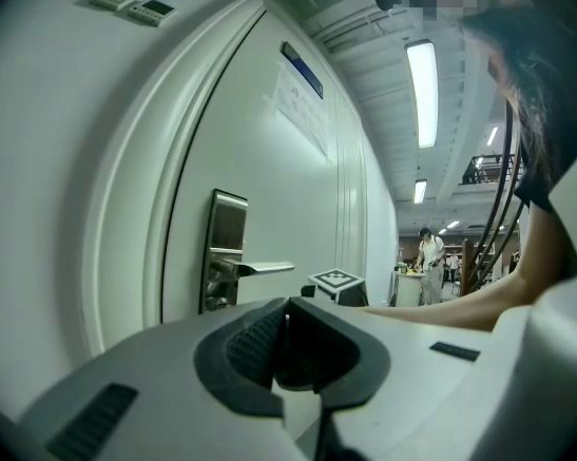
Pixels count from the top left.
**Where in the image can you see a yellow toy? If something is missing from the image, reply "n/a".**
n/a

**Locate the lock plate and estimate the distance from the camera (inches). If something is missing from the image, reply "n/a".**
(225,248), 10.3 inches

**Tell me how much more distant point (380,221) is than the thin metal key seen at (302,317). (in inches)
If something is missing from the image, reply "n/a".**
n/a

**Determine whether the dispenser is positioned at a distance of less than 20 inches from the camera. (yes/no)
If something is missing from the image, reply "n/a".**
n/a

